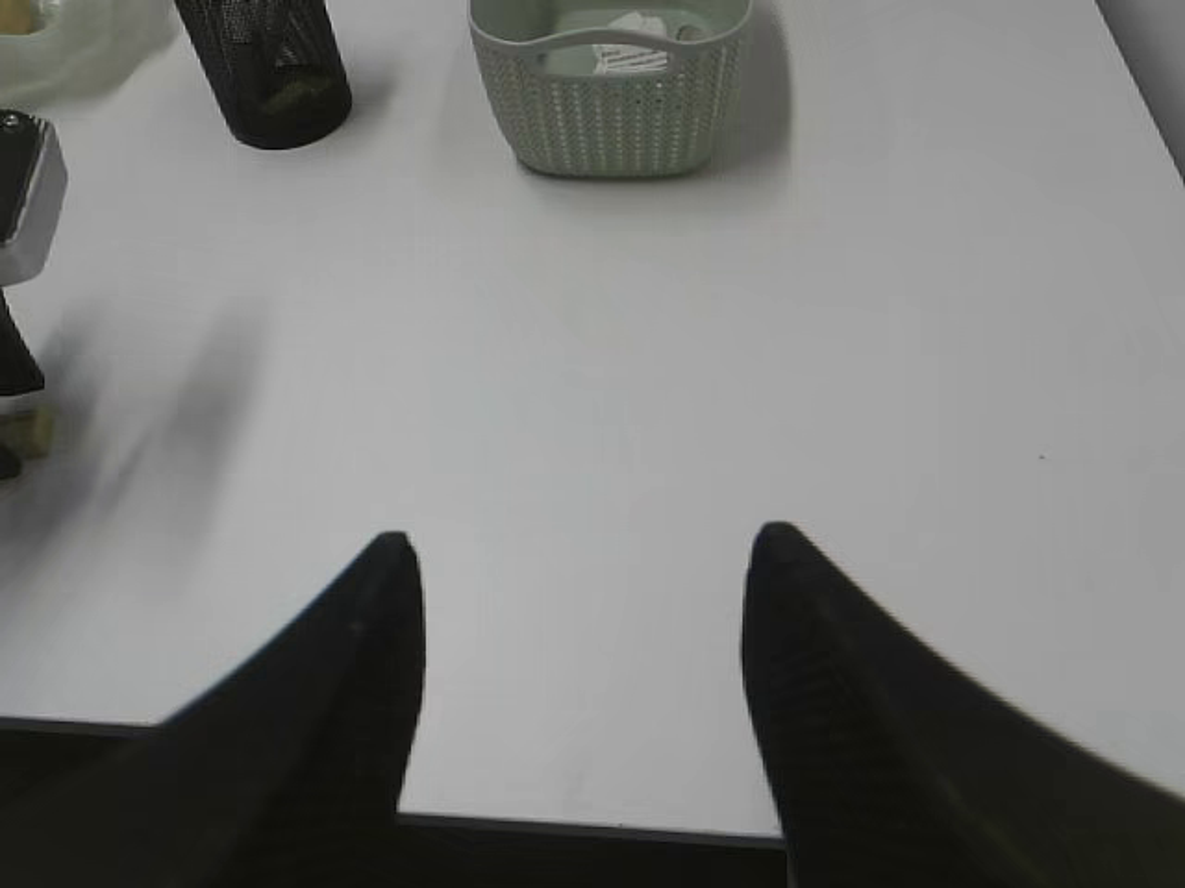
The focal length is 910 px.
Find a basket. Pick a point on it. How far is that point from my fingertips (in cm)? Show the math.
Where the fingertips would meet: pixel (587, 600), depth ≈ 12.1 cm
Basket: pixel (569, 119), depth ≈ 48.2 cm
Ahead = object depth − fingertip depth = 48.2 − 12.1 = 36.1 cm
Right of the fingertips ≈ -1.3 cm
Down from the fingertips ≈ -18.0 cm
Distance = √(ahead² + right² + down²) = √(36.1² + (-1.3)² + (-18.0)²) = 40.4 cm
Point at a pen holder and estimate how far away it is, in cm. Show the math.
Location: (269, 54)
Edges: (210, 82), (333, 41)
Apparent span = √((333 − 210)² + (82 − 41)²) = 130 px
Physical span ≈ 7.4 cm
Distance from the camera = focal length × physical span ÷ apparent span = 910 × 7.4 ÷ 130 = 51.8 cm
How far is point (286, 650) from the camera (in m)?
0.088
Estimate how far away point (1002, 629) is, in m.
0.352
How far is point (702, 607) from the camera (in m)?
0.363
